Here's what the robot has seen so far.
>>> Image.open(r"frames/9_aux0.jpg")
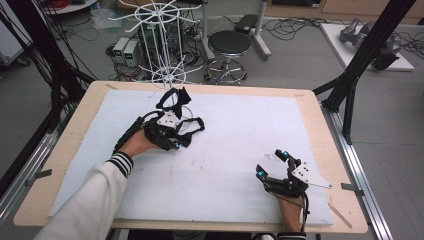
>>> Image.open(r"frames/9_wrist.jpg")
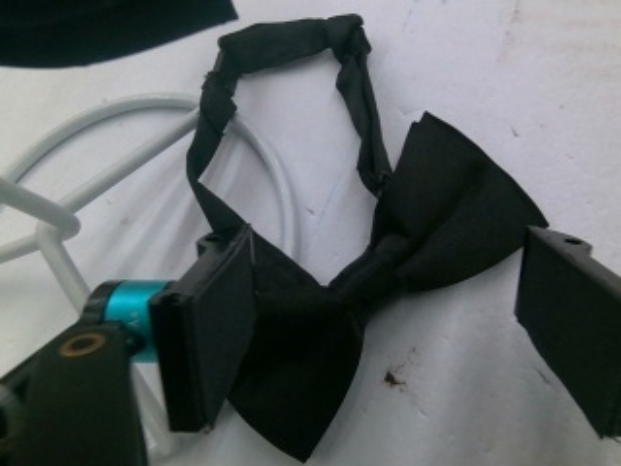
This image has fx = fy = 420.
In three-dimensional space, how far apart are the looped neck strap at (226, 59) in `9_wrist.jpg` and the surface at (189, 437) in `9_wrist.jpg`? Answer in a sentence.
Measured in 3D, the distance from the looped neck strap at (226, 59) in `9_wrist.jpg` to the surface at (189, 437) in `9_wrist.jpg` is 12.9 cm.
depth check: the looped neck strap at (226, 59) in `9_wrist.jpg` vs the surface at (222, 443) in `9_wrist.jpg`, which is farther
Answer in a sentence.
In terms of distance to the camera, between the looped neck strap at (226, 59) in `9_wrist.jpg` and the surface at (222, 443) in `9_wrist.jpg` the larger belongs to the looped neck strap at (226, 59) in `9_wrist.jpg`.
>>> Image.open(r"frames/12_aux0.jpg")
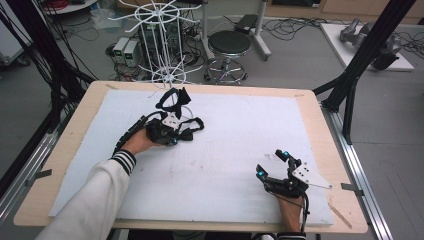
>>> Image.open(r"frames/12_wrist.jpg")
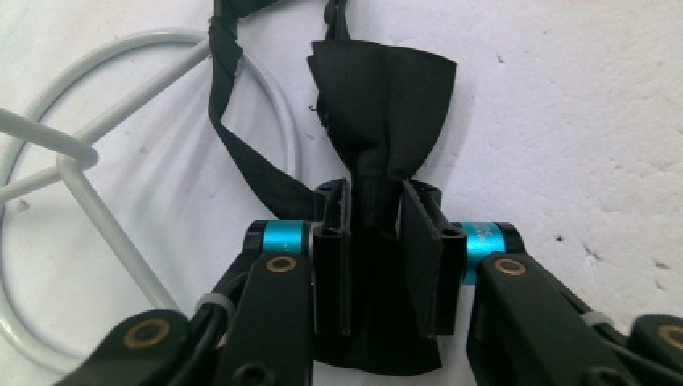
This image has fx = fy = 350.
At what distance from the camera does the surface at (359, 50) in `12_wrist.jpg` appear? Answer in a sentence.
The surface at (359, 50) in `12_wrist.jpg` appears at a camera distance of 9.7 cm.
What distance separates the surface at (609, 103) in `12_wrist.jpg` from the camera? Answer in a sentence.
Relative to the camera, the surface at (609, 103) in `12_wrist.jpg` sits at a depth of 10.9 cm.
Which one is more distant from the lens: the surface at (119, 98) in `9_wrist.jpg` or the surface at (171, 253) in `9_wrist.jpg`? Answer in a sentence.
Seen from the camera, of the surface at (119, 98) in `9_wrist.jpg` and the surface at (171, 253) in `9_wrist.jpg` the further one is the surface at (119, 98) in `9_wrist.jpg`.
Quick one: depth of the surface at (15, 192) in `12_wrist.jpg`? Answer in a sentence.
The surface at (15, 192) in `12_wrist.jpg` sits 14.4 cm from the camera.
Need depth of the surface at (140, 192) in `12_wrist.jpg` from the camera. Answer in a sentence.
The z-distance from the camera to the surface at (140, 192) in `12_wrist.jpg` is 13.7 cm.
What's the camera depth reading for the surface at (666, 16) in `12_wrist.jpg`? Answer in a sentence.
The distance between the lens and the surface at (666, 16) in `12_wrist.jpg` is 11.2 cm.
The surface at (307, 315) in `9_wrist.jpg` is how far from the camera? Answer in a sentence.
The distance from the camera to the surface at (307, 315) in `9_wrist.jpg` is 10.9 cm.
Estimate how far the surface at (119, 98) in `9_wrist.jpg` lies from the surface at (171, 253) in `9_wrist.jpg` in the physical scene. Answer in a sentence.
The straight-line distance between the surface at (171, 253) in `9_wrist.jpg` and the surface at (119, 98) in `9_wrist.jpg` is 8.2 cm.
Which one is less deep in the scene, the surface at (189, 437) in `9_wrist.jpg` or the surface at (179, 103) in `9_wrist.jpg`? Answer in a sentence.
Depth-wise, of the surface at (189, 437) in `9_wrist.jpg` and the surface at (179, 103) in `9_wrist.jpg`, the nearer is the surface at (189, 437) in `9_wrist.jpg`.
